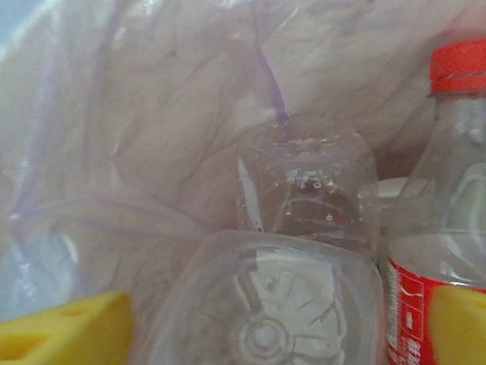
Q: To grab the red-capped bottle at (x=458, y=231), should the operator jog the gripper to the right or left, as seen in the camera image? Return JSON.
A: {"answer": "right"}
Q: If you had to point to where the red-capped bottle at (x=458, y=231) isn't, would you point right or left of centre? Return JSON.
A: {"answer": "left"}
